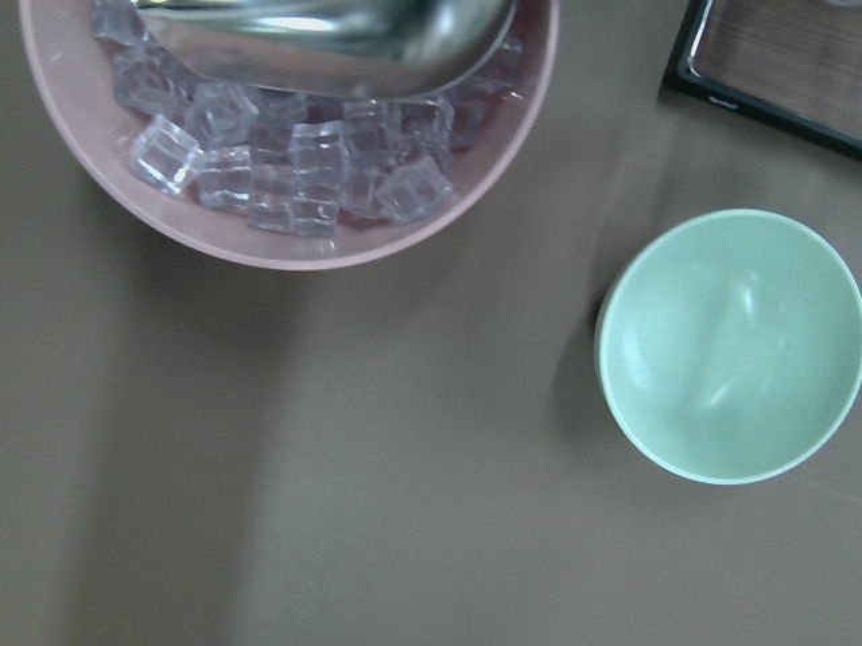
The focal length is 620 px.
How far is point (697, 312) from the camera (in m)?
0.350
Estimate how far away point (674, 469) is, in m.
0.312
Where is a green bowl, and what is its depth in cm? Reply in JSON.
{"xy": [729, 330], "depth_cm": 35.2}
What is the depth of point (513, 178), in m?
0.343
